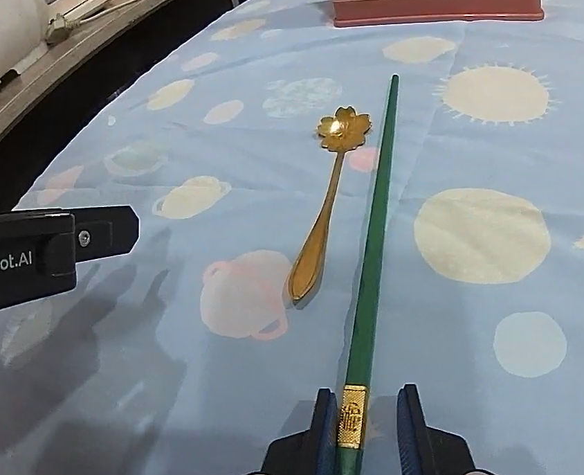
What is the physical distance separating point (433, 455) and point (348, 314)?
0.236 ft

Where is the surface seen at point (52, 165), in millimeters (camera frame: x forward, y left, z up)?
(342, 218, 70)

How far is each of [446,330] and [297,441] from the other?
0.220ft

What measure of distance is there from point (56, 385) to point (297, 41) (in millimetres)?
315

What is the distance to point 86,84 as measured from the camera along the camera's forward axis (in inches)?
22.58

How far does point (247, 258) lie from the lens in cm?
18.2

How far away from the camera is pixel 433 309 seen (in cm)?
13.8

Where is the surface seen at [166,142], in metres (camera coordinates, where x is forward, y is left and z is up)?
(0.284, 0.088, 0.066)

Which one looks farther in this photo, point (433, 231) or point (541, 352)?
point (433, 231)

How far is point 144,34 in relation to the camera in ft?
2.007

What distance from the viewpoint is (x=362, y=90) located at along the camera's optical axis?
0.252 metres

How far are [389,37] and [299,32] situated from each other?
0.316 ft

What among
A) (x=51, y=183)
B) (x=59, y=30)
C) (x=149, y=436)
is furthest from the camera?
(x=59, y=30)

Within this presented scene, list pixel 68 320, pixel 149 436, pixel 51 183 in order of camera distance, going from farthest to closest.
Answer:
pixel 51 183 > pixel 68 320 > pixel 149 436

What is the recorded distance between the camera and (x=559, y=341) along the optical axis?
0.375ft

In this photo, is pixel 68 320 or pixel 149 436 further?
pixel 68 320

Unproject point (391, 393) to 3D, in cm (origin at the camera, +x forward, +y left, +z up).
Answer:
(12.2, -3.0, -4.8)

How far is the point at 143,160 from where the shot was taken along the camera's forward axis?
0.907 ft

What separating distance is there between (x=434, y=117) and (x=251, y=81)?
0.154 m

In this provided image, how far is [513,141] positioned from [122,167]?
9.60 inches

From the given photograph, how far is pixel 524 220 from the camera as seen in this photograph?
0.151 metres

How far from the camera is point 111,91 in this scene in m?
0.613

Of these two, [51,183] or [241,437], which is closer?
[241,437]
